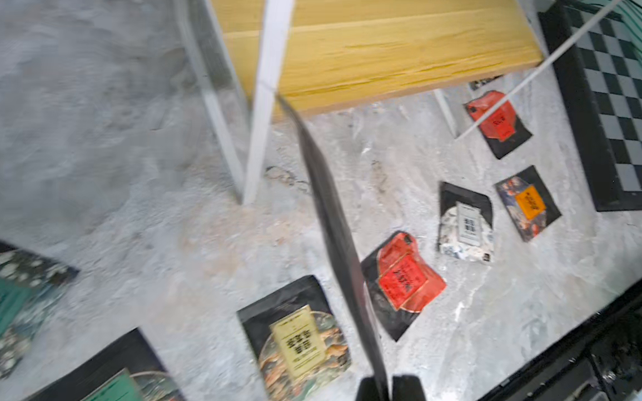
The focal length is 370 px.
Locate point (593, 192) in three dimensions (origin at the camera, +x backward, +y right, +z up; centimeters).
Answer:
(-51.0, 41.9, 1.1)

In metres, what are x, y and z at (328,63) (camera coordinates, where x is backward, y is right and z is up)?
(-0.261, 0.007, 0.090)

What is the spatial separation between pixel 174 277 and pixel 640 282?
618 mm

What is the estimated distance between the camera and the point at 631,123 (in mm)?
528

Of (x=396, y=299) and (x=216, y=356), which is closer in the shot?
(x=216, y=356)

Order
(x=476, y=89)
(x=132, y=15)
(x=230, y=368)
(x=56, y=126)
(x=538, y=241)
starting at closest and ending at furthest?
(x=230, y=368), (x=56, y=126), (x=132, y=15), (x=538, y=241), (x=476, y=89)

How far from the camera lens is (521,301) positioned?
429 millimetres

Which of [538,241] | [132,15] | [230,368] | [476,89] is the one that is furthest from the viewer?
[476,89]

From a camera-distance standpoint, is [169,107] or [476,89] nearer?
[169,107]

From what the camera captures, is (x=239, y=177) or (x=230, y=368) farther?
(x=239, y=177)

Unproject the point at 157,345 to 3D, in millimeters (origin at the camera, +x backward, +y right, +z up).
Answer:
(-339, -128, -109)

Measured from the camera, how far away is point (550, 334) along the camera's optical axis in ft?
1.397

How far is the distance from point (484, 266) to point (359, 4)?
31.3 centimetres

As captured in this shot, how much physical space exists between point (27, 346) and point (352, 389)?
0.832 feet

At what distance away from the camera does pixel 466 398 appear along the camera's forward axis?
381 mm

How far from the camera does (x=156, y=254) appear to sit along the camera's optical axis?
358 mm

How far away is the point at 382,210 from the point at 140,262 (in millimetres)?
232

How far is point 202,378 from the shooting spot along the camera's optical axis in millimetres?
339

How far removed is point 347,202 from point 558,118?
1.295ft

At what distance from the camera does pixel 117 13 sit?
1.358ft

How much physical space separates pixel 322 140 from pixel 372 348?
13.64 inches

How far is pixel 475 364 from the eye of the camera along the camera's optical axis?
0.393 m

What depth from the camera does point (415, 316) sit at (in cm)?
39.1
